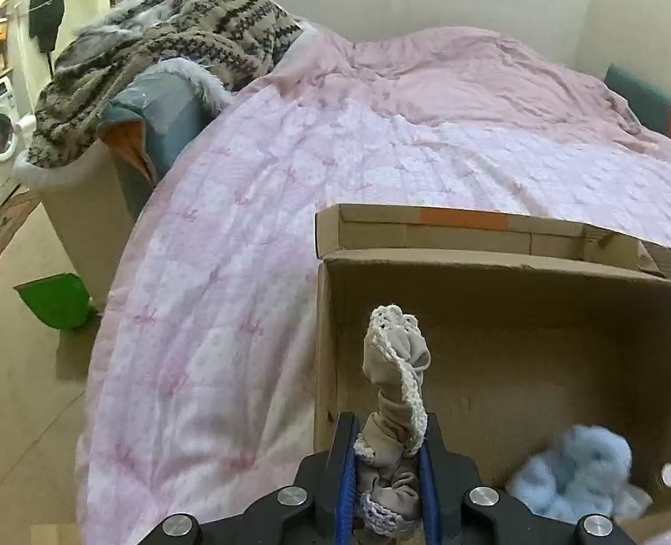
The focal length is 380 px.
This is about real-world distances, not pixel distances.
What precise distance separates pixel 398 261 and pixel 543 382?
7.15 inches

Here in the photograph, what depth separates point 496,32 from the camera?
1218 millimetres

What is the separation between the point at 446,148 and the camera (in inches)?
28.08

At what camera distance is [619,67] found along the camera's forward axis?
1083 millimetres

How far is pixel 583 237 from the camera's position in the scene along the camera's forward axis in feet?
1.223

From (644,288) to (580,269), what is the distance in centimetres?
6.9

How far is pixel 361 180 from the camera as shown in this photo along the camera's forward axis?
1.900 ft

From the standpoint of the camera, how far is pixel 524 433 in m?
0.259

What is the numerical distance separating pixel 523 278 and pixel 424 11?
1.604 metres

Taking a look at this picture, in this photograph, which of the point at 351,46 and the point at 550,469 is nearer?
the point at 550,469

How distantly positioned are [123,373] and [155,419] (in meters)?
0.052

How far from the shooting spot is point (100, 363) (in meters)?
0.310

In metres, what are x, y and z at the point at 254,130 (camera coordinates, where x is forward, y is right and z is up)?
(0.581, -0.135, 0.234)

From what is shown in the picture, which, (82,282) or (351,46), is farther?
(351,46)

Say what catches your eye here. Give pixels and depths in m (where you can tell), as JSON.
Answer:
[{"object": "open brown cardboard box", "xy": [505, 274], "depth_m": 0.219}, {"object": "crumpled beige lace-trimmed cloth", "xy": [393, 390]}, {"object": "blue plush toy", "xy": [572, 473], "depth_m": 0.200}, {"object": "pink bedspread", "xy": [243, 274], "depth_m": 0.407}]

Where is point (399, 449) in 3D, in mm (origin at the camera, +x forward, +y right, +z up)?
(97, 17, -50)

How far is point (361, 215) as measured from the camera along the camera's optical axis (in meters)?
0.399
